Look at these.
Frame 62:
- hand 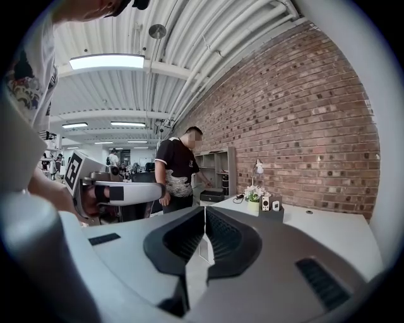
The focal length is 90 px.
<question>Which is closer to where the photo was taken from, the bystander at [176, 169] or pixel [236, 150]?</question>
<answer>The bystander at [176, 169]</answer>
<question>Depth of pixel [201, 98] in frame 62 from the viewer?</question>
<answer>6.1 feet</answer>
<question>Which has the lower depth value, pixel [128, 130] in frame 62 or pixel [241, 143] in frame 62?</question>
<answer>Pixel [241, 143] in frame 62</answer>
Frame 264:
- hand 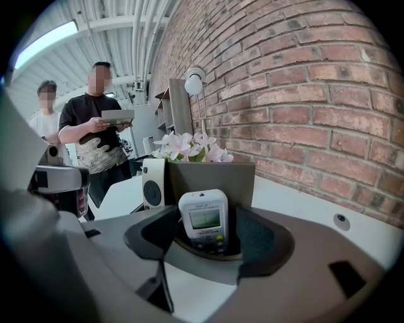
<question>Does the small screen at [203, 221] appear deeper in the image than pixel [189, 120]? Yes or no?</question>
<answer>No</answer>
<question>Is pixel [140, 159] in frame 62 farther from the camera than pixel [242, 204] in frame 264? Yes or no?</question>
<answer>Yes</answer>
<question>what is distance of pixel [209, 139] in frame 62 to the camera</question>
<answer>5.5 feet</answer>
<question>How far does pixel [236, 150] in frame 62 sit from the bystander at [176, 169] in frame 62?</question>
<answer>2.5 feet</answer>
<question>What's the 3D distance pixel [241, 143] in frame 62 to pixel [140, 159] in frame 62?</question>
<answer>14.5 feet</answer>
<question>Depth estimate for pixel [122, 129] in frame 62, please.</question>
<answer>11.1 feet</answer>
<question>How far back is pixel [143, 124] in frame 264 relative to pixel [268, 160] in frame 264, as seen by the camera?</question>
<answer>3.8 feet</answer>
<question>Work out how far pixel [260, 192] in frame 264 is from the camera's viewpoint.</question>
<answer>0.9 feet</answer>
